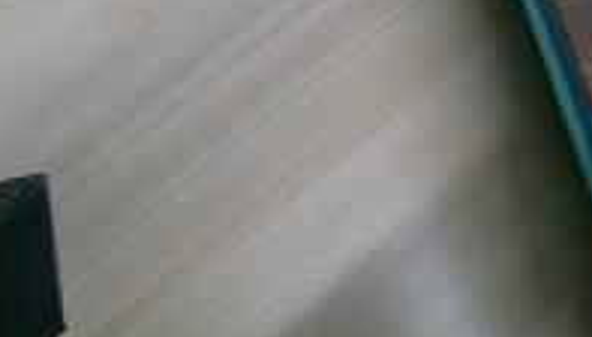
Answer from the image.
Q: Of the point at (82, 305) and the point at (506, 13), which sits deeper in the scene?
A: The point at (506, 13).
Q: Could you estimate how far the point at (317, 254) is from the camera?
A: 13.6 cm.
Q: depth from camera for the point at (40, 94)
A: 13.2 cm.
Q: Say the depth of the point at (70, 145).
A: 13.0 cm.
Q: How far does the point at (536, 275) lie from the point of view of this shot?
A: 14.7 cm.
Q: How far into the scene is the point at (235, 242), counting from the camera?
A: 13.3 cm.
